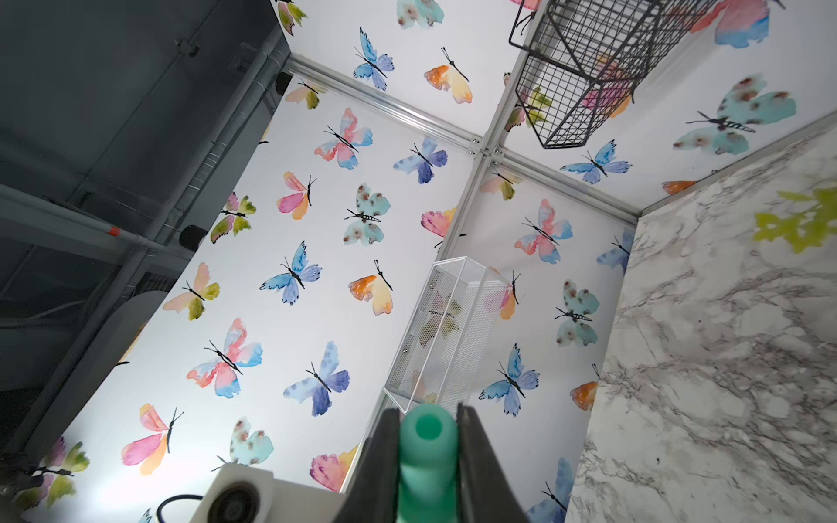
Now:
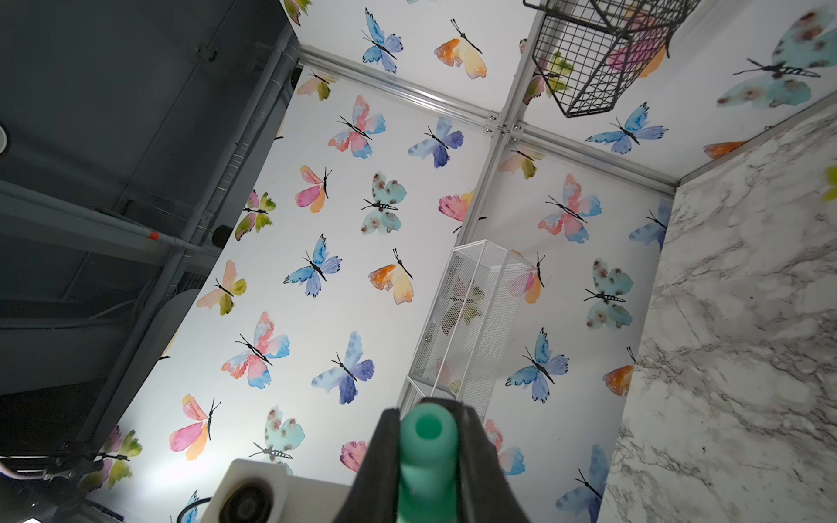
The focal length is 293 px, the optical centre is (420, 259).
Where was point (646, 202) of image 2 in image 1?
[612, 229]
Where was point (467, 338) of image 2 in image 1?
[444, 351]
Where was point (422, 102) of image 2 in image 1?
[409, 120]
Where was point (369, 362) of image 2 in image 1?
[345, 373]
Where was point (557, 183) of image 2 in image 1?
[533, 206]
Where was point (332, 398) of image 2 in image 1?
[304, 409]
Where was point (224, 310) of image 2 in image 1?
[193, 315]
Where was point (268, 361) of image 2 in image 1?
[238, 370]
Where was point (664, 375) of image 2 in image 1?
[624, 390]
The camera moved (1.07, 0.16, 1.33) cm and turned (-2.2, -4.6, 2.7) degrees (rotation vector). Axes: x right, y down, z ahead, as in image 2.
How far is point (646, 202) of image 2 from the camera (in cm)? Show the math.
Match in image 1: (612, 229)
Lens distortion: small
Without the rotation = (612, 229) rotated by (2.2, 4.6, -2.7) degrees = (647, 205)
Disparity in y = 205 - 202 = 3 px, too small to triangulate
Depth ≈ 66.6 cm
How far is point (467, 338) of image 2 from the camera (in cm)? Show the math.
Match in image 1: (444, 351)
Lens distortion: small
Without the rotation = (444, 351) rotated by (2.2, 4.6, -2.7) degrees = (472, 338)
Disparity in x = 472 - 467 = 5 px, too small to triangulate
Depth ≈ 59.8 cm
